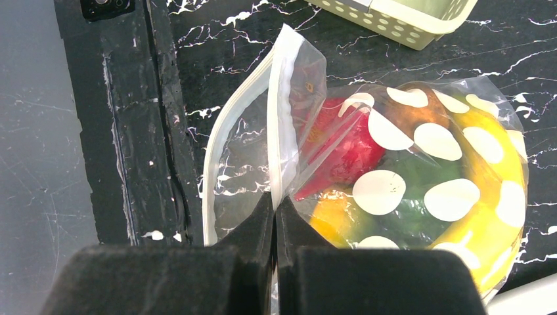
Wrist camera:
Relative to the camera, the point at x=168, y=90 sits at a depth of thirteen inches.
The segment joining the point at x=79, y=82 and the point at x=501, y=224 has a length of eighteen inches.
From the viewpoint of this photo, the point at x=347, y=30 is twelve inches away.
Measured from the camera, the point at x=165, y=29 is thirteen inches away.
